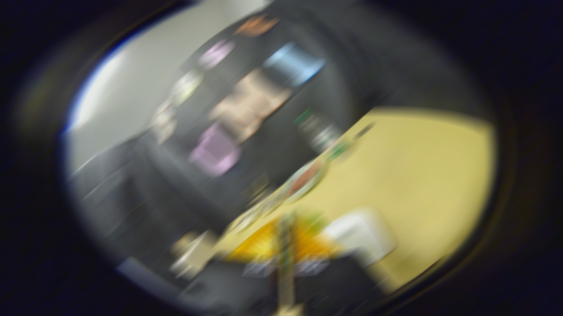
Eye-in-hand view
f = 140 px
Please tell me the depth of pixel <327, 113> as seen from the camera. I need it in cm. 76.5 cm
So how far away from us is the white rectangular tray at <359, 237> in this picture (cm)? 20.1 cm
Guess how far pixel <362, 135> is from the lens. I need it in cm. 55.0 cm
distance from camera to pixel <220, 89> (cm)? 78.2 cm
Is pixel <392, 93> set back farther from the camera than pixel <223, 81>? no
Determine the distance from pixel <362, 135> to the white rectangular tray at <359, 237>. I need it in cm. 49.9 cm
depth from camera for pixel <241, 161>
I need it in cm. 94.7 cm
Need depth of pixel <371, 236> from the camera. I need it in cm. 17.8 cm
